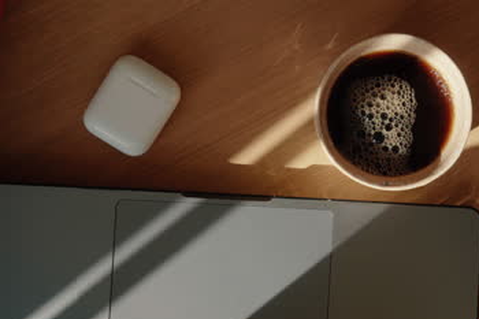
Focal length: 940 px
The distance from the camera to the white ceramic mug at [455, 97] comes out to 52 cm.
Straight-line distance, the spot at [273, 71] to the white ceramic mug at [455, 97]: 11 cm.
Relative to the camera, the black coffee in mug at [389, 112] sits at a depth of 55 cm.
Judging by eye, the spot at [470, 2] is 56 cm from the camera.
